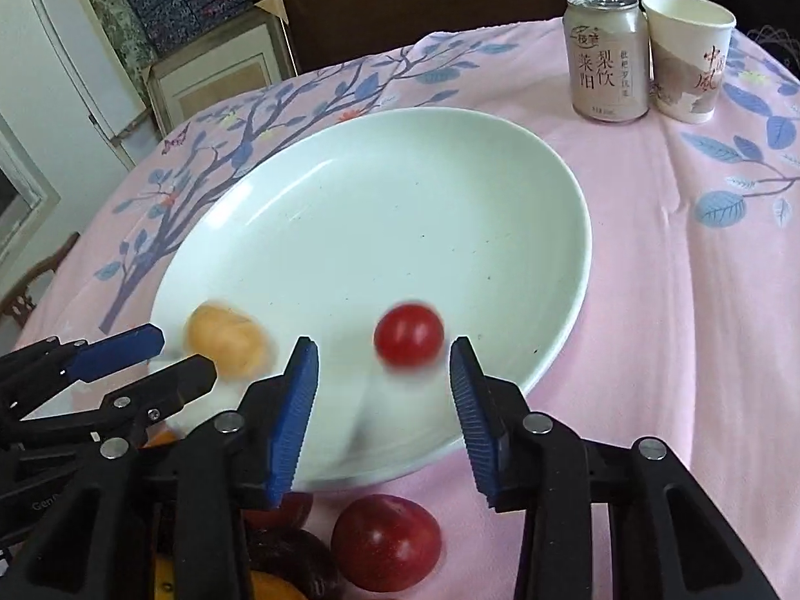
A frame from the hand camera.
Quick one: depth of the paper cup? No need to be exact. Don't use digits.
seventeen centimetres
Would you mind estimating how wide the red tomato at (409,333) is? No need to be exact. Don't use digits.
three centimetres
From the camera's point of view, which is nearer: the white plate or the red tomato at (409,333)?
the red tomato
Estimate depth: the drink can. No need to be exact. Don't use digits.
twenty centimetres
